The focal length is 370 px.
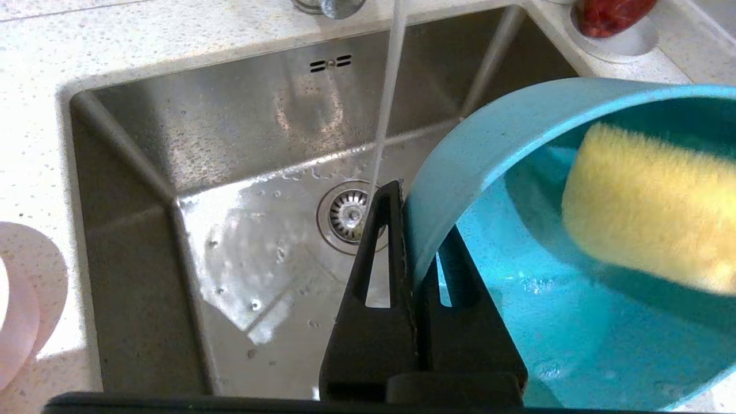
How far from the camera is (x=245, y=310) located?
45.9 cm

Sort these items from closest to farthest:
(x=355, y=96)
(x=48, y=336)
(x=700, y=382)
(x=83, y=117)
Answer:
(x=700, y=382) → (x=48, y=336) → (x=83, y=117) → (x=355, y=96)

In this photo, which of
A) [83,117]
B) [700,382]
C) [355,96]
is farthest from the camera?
[355,96]

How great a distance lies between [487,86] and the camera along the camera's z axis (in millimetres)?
519

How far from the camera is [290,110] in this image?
450 mm

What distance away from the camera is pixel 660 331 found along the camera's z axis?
0.476 feet

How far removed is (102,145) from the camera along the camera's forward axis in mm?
354

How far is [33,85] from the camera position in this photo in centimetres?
32.2

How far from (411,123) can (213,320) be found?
0.381 metres

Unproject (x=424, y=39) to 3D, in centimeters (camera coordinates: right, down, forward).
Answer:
(6.5, -20.1, 42.9)

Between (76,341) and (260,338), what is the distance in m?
0.226

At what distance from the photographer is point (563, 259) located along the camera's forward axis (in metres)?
0.165

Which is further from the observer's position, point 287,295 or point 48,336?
point 287,295

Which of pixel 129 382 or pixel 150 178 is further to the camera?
pixel 150 178

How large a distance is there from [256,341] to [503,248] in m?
0.367

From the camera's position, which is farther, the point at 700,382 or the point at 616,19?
the point at 616,19

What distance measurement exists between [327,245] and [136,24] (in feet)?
1.053

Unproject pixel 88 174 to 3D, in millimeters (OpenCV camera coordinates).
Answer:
(-233, -34, 311)

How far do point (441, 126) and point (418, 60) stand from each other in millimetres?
160

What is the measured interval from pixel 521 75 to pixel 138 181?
46.7 centimetres

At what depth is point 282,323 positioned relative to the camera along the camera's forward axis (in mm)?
458

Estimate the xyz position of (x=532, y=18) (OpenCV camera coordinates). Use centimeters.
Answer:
(18.7, -22.2, 42.1)

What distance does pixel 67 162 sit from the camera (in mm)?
295
